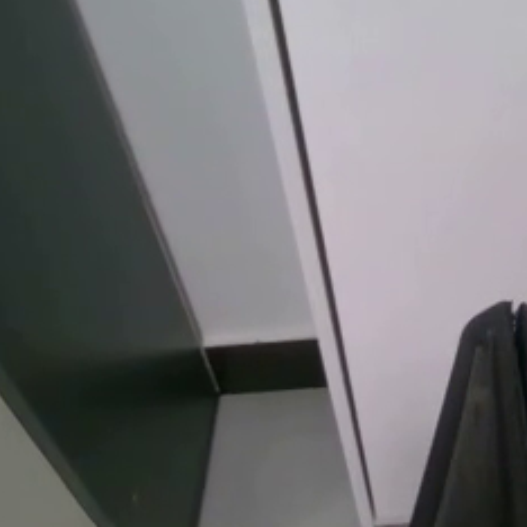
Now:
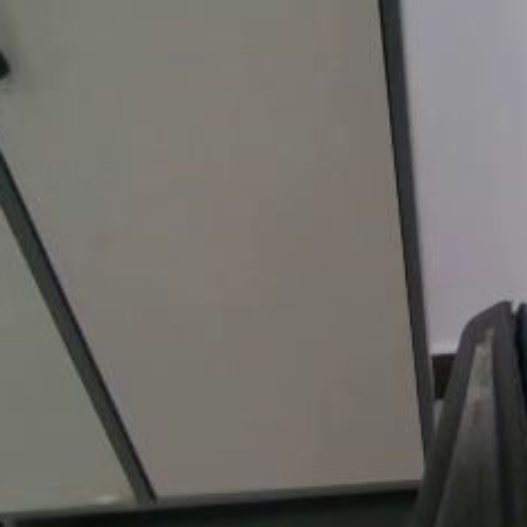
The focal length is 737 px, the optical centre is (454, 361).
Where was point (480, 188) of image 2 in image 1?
[216, 160]
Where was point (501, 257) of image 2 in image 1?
[262, 240]
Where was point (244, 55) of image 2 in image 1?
out of view
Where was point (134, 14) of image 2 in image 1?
out of view
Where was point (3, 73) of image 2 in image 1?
out of view
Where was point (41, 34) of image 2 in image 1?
out of view
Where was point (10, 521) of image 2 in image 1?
out of view
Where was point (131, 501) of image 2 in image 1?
out of view
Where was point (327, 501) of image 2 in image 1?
out of view
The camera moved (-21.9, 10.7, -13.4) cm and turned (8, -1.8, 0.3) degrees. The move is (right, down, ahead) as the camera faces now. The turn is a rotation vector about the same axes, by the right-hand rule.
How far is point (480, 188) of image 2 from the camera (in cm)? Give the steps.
In image 1: (216, 160)
Lens distortion: small
Without the rotation = (216, 160) rotated by (-8, 1.8, -0.3) degrees = (247, 270)
Disparity in x = 247 − 480 = -233 px
Pixels from centre = 247 − 454 = -207 px
Depth = (focal length × move right − pixels from centre × move ahead) / disparity = (737 × (-21.9) − (-207) × (-13.4)) / (-233) = (-16140.3 − 2773.8) / (-233) = -18914.1 / (-233) = 81.2 cm
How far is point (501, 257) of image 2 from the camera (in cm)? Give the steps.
In image 1: (262, 240)
Lens distortion: small
Without the rotation = (262, 240) rotated by (-8, 1.8, -0.3) degrees = (288, 345)
Disparity in x = 288 − 501 = -213 px
Pixels from centre = 288 − 454 = -166 px
Depth = (focal length × move right − pixels from centre × move ahead) / disparity = (737 × (-21.9) − (-166) × (-13.4)) / (-213) = (-16140.3 − 2224.4) / (-213) = -18364.7 / (-213) = 86.2 cm
